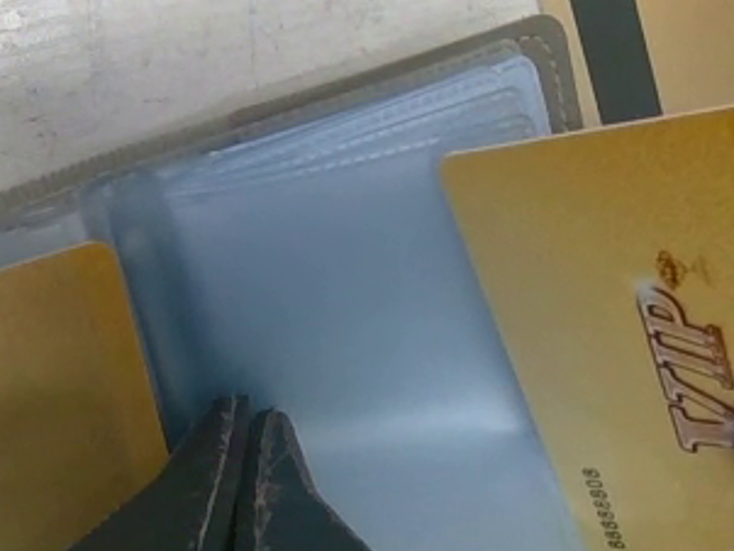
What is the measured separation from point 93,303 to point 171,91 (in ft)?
0.12

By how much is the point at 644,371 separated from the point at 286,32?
0.237 ft

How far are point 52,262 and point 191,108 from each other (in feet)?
0.12

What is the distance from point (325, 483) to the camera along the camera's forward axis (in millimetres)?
152

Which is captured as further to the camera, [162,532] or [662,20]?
[662,20]

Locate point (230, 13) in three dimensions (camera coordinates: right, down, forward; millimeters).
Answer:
(-21, -39, 144)

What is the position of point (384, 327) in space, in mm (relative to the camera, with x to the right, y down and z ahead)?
(2, 8, 150)

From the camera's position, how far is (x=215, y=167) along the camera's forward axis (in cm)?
13.9

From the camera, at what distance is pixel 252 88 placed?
5.77 inches

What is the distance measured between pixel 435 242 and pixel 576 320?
2.5 cm

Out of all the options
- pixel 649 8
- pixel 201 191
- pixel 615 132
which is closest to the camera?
pixel 615 132

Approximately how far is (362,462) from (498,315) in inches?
1.27

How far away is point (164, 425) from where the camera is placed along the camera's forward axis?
14.0cm

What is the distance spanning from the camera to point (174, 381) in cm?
14.0

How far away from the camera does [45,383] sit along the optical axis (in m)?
0.12

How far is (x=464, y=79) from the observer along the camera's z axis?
0.15 meters

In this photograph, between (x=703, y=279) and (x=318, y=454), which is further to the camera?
(x=318, y=454)

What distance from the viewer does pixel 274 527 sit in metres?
0.09

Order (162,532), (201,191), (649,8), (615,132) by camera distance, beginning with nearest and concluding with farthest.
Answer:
(162,532)
(615,132)
(201,191)
(649,8)

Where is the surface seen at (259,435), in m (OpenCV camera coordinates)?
(-0.014, 0.021, 0.126)

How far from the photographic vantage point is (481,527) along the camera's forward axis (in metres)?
0.16

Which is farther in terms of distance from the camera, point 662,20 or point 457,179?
point 662,20

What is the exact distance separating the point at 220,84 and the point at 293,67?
0.47 inches
